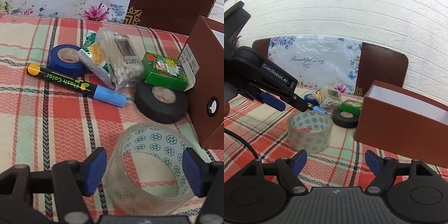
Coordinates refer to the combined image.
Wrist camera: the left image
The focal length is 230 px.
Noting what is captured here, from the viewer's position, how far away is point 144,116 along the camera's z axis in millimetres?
289

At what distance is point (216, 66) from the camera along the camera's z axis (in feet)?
0.844

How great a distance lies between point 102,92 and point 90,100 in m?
0.018

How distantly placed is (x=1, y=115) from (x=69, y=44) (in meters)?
0.172

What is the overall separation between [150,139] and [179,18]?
364mm

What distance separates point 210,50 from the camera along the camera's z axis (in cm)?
27.4

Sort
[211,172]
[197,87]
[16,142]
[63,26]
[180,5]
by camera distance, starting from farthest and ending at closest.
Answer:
[180,5] > [63,26] > [197,87] > [16,142] > [211,172]

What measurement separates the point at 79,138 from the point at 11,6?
0.325 meters

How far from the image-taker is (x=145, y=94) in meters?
0.294

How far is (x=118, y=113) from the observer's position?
0.917ft

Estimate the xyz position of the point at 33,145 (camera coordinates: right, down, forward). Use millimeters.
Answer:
(-78, 34, 218)

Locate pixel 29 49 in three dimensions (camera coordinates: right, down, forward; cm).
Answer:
(-12.4, -9.0, 31.7)

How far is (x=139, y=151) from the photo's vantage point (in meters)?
0.245

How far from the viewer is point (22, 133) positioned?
22.4 centimetres

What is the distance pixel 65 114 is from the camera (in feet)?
0.838

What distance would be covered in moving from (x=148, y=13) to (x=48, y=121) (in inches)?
13.57

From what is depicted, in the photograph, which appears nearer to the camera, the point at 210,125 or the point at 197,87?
the point at 210,125

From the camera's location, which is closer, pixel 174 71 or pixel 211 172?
pixel 211 172

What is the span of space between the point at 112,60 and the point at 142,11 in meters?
0.237

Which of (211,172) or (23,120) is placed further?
(23,120)

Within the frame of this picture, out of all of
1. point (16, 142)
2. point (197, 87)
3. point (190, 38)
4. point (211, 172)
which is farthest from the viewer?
point (190, 38)

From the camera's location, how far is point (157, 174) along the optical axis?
0.757 ft

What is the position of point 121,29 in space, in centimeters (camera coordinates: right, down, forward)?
(1.6, -16.2, 42.8)
